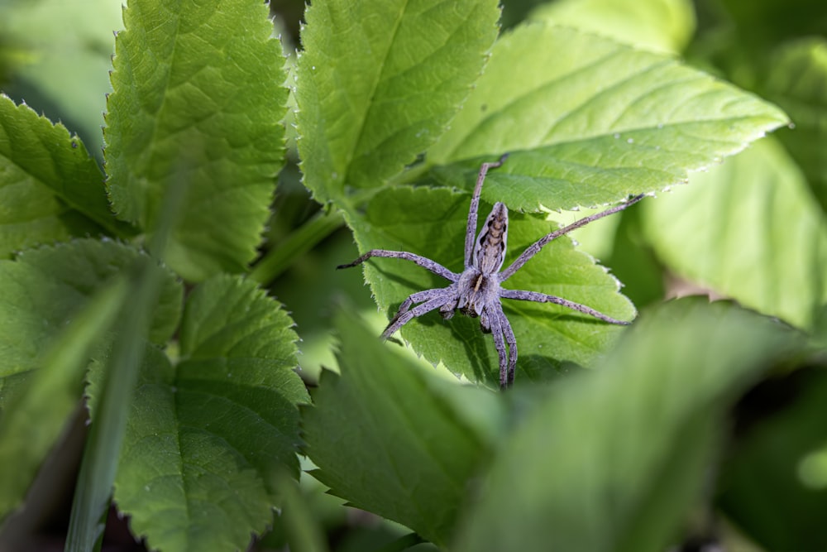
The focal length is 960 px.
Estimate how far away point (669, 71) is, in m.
0.105
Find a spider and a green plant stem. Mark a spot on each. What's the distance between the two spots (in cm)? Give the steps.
Spider: pixel (485, 278), depth ≈ 10.8 cm
Green plant stem: pixel (296, 246), depth ≈ 11.0 cm
Offset across the image ≈ 2.2 cm
Depth offset = 11.0 − 10.8 = 0.2 cm
Total distance = √(offset across the image² + depth offset²) = √(2.2² + 0.2²) = 2.2 cm
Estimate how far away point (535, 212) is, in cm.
9.6
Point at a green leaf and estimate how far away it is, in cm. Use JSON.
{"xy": [590, 120], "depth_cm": 10.6}
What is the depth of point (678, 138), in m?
0.100
